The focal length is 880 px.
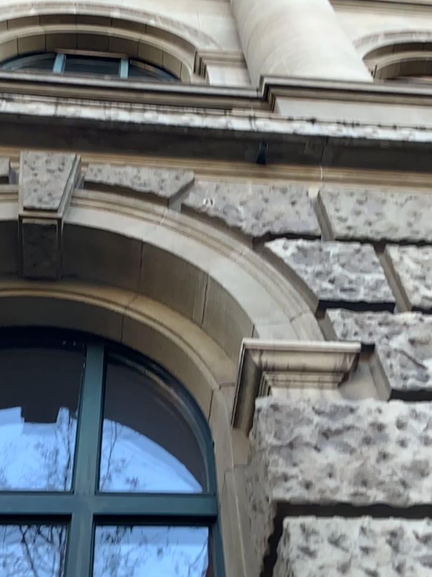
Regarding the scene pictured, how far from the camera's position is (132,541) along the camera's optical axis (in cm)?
331

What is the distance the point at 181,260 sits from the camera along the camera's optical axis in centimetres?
381

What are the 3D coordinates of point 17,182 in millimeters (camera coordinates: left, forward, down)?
(932, 4092, -497)

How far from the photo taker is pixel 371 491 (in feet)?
8.83

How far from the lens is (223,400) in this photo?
3570mm

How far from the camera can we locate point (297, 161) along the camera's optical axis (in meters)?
4.54

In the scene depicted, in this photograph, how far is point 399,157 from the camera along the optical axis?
461 cm

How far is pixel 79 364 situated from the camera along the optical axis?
4041mm

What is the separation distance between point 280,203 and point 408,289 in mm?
835

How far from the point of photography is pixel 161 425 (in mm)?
4431

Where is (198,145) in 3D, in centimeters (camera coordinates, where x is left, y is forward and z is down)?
(9, 449, -74)

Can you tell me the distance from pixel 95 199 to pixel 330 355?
148 cm

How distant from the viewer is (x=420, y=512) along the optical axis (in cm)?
265

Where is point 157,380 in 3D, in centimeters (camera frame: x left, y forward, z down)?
(27, 405, 42)
